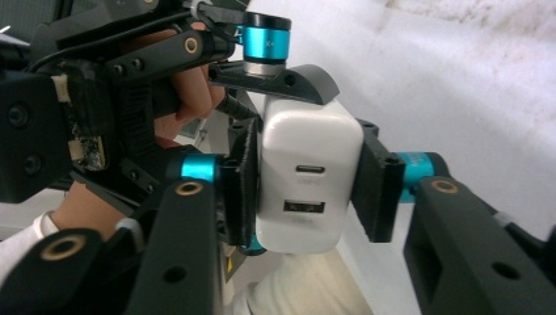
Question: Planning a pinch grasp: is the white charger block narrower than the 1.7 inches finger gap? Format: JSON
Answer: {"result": true}

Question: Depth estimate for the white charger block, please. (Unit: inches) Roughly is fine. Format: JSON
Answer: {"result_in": 3}

